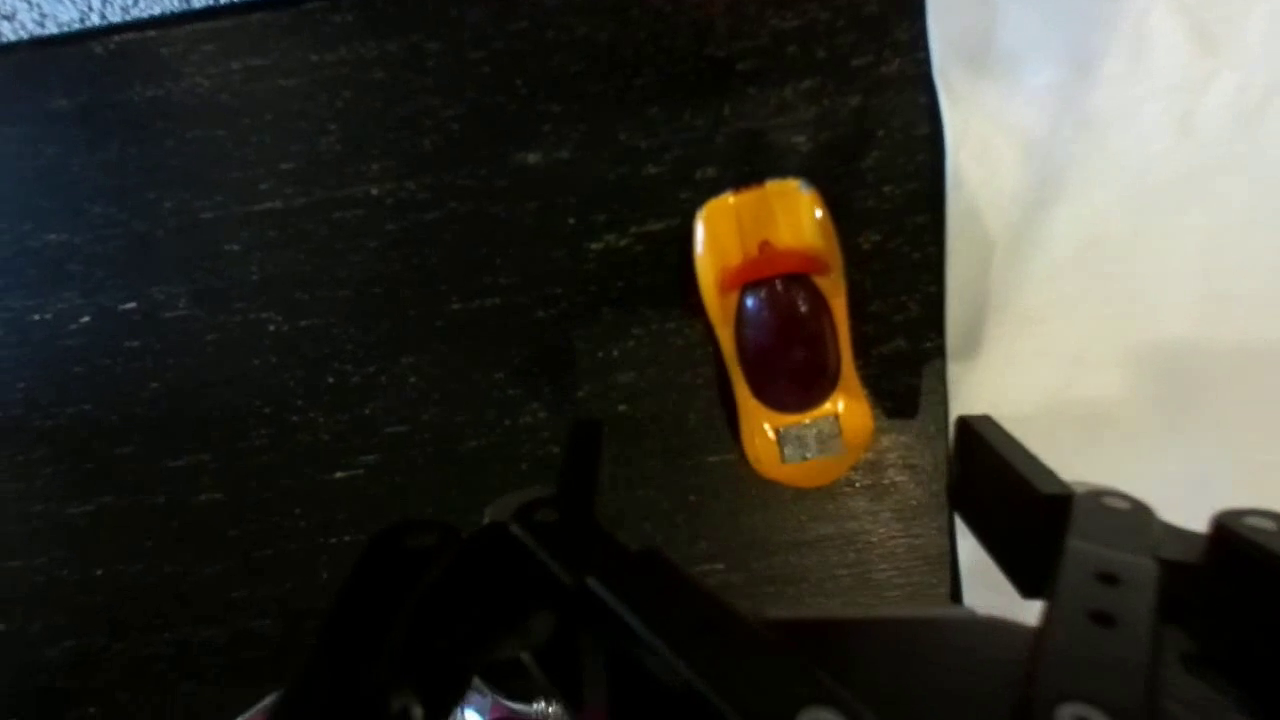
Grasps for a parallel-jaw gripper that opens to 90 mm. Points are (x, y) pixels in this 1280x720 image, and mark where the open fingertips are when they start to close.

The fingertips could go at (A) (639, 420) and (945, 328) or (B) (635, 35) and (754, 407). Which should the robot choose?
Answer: A

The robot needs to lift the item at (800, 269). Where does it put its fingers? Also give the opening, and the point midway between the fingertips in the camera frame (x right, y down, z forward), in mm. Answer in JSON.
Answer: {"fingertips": [[671, 362], [894, 308]], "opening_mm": 53, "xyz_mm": [32, -7, 171]}

